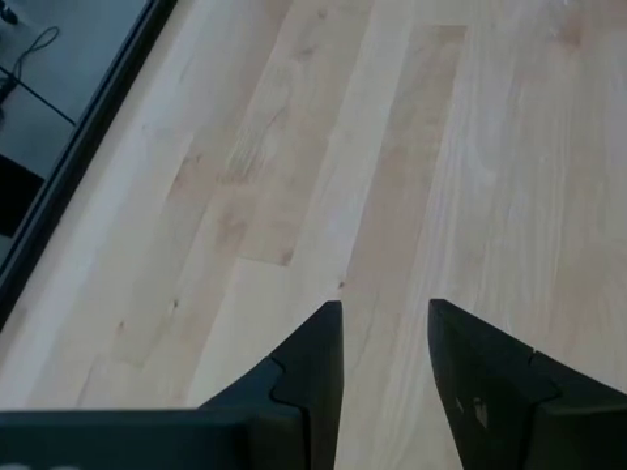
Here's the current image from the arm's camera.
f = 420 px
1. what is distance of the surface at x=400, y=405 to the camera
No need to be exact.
26 centimeters
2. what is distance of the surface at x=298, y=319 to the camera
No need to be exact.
31 centimeters
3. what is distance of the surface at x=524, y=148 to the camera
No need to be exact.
31 centimeters
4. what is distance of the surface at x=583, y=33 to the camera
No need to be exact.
33 centimeters
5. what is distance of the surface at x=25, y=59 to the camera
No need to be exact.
233 centimeters
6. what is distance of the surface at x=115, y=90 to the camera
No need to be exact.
47 centimeters
